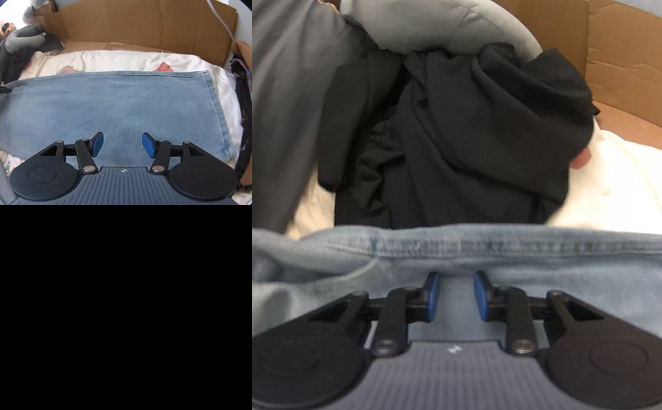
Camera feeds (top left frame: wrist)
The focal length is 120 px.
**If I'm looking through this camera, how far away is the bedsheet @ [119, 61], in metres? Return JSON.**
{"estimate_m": 0.301}

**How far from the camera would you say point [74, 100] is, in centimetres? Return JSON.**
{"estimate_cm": 23.6}

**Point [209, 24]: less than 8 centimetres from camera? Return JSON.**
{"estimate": false}

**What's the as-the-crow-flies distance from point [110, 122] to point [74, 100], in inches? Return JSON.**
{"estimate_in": 3.8}

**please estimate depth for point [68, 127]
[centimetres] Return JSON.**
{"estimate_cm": 20.4}

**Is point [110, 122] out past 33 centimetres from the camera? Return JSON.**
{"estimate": false}

